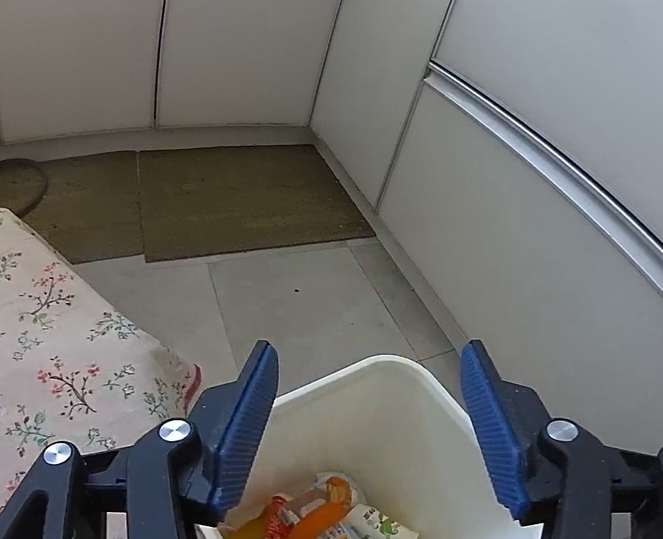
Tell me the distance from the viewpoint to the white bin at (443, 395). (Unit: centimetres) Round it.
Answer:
approximately 33 cm
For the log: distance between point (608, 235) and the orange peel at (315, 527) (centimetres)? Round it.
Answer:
approximately 44 cm
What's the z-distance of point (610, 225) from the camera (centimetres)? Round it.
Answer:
approximately 38 cm
